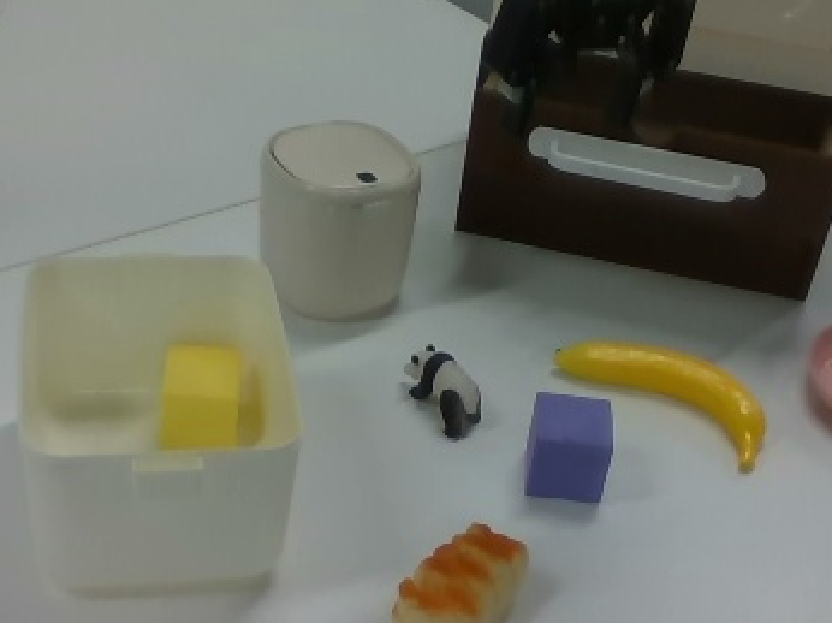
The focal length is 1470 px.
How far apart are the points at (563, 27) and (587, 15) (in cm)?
1.7
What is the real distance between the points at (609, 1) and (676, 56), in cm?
8.4
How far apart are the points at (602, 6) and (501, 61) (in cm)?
7.4
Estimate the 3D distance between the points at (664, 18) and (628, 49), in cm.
3.5
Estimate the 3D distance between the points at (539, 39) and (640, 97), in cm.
9.9
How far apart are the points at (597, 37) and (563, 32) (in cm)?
2.5
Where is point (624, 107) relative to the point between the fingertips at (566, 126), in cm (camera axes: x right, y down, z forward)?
4.2, -1.5, 1.2
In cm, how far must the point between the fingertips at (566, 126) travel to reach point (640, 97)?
5.6
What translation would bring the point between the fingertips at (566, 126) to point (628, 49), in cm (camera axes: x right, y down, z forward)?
3.9, -4.9, -2.0
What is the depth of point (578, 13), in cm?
93.4
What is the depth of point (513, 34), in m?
0.925
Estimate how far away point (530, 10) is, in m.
0.912
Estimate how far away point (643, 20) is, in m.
0.953
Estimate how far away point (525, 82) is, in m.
0.945
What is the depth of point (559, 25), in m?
0.950
